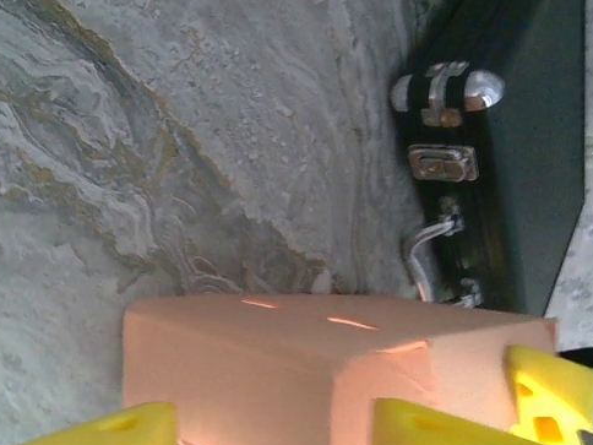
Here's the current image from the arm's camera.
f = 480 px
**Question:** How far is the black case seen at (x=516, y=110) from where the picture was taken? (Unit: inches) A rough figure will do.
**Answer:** It's roughly 12 inches from the lens.

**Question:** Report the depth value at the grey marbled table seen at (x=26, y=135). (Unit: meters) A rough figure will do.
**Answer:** 0.14 meters, roughly.

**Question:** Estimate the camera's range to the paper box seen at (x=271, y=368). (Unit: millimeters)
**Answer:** 124 millimeters.

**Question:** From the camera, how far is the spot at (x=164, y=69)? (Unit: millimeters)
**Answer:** Maybe 180 millimeters.

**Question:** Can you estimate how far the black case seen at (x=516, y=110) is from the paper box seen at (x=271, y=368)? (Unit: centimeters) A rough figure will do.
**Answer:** They're about 25 centimeters apart.

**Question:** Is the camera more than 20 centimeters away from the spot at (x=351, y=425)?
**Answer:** No

